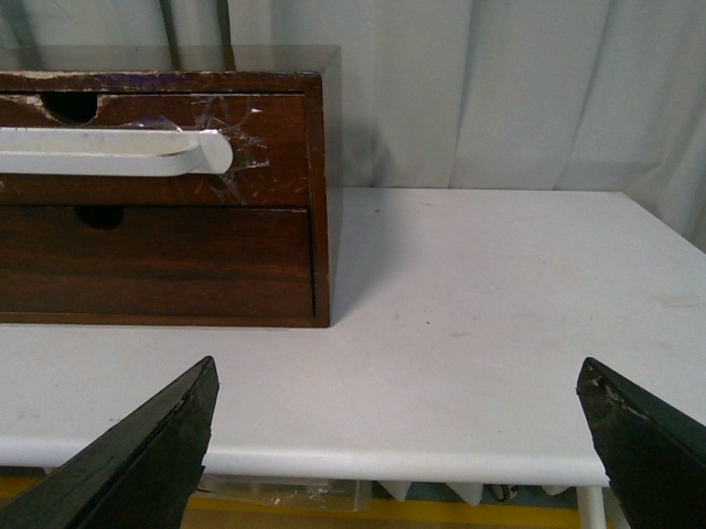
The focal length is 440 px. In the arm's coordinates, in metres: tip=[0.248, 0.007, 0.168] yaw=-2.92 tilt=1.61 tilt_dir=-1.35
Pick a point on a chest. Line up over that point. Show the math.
Chest: pixel (265, 259)
Going straight down, the gripper lands: below the image
Offset right in the image ≈ -0.081 m
Offset up in the image ≈ 0.239 m
Image right, in the arm's axes = (cos(yaw), sin(yaw)) = (cos(-2.92), sin(-2.92)) = (-0.976, -0.220)
Image up, in the arm's axes = (-sin(yaw), cos(yaw)) = (0.220, -0.976)
Move = offset right × image right + offset up × image up = -0.081 × (-0.976, -0.220) + 0.239 × (0.220, -0.976) = (0.132, -0.215) m
Goal = tip + move = (0.248, 0.007) + (0.132, -0.215) = (0.380, -0.208) m
Distance to move = √(0.132² + (-0.215)²) = 0.252 m
Lined up already (within 0.02 m)? 0.252 ≥ 0.02, so no
